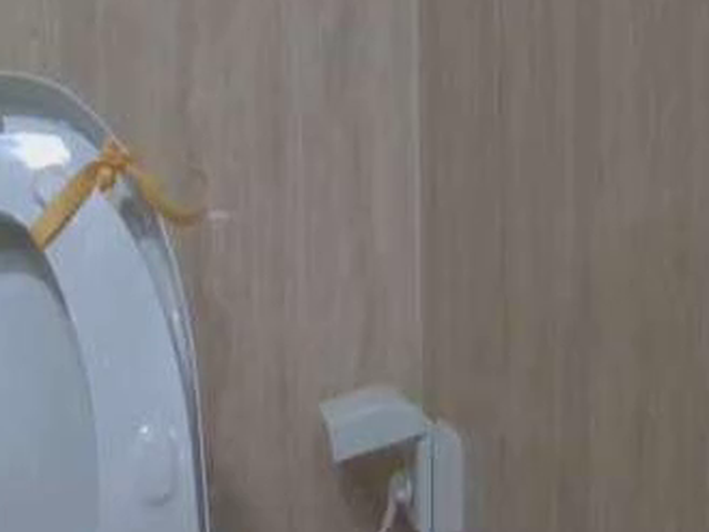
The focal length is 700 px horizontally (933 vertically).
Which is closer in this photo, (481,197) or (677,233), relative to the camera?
(677,233)

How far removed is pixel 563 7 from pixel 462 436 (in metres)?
0.37

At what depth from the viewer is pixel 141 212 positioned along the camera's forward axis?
0.61 meters

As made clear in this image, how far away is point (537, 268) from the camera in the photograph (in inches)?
25.44

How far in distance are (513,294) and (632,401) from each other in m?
0.20

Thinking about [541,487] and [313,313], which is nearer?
[541,487]

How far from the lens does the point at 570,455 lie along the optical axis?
0.59 m

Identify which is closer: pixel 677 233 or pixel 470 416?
pixel 677 233

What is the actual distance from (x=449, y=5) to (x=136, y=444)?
0.53 m

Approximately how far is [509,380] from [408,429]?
15.8cm

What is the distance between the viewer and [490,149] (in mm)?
744

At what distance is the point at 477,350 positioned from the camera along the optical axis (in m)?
0.78

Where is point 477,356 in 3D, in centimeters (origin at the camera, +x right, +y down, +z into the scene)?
(12.9, 7.4, 78.4)

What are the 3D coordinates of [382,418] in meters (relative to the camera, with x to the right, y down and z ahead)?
(0.030, 0.134, 0.825)

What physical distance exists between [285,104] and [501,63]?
12.09 inches

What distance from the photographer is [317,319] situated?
940mm

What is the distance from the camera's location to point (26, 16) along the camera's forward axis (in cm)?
84.2

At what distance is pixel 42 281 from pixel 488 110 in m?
0.45

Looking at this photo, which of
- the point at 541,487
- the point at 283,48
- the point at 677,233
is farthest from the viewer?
the point at 283,48

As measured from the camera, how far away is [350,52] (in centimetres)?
94.2

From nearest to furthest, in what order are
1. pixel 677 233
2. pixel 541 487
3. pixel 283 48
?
1. pixel 677 233
2. pixel 541 487
3. pixel 283 48

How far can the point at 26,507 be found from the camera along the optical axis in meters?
0.58

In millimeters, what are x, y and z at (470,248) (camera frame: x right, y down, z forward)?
(122, -13, 795)
